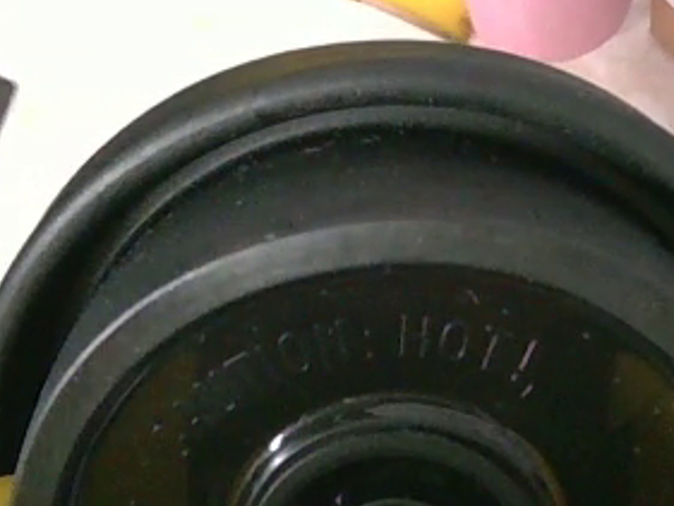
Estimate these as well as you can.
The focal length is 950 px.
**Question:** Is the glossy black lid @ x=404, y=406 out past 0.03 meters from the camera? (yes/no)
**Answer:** yes

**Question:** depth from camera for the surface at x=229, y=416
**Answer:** 0.081 meters

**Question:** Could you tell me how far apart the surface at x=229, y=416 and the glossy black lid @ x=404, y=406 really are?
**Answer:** 0.015 meters

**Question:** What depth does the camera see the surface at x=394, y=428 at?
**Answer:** 0.077 meters

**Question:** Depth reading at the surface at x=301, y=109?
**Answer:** 0.085 meters

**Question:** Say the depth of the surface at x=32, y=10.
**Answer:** 0.674 meters

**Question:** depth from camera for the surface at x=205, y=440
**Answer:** 0.081 meters

